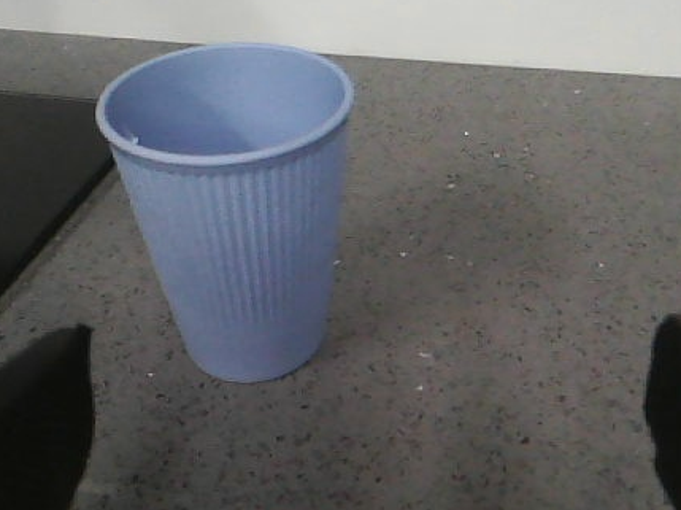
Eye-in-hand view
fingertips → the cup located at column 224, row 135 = 191 millimeters.
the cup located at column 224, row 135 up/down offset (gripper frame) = 21 millimeters down.
